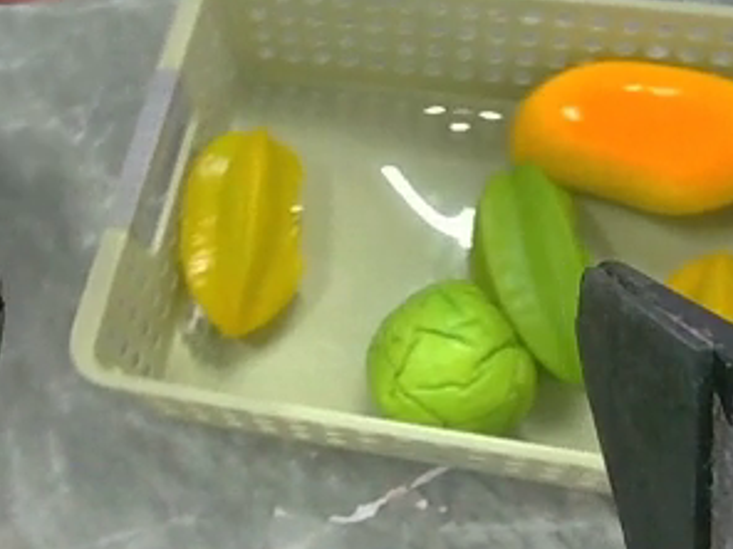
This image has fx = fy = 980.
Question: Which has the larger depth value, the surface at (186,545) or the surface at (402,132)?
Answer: The surface at (402,132)

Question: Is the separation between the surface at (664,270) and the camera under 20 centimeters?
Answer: No

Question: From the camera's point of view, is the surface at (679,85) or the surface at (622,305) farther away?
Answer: The surface at (679,85)

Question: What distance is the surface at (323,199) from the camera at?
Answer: ~48.8 centimeters

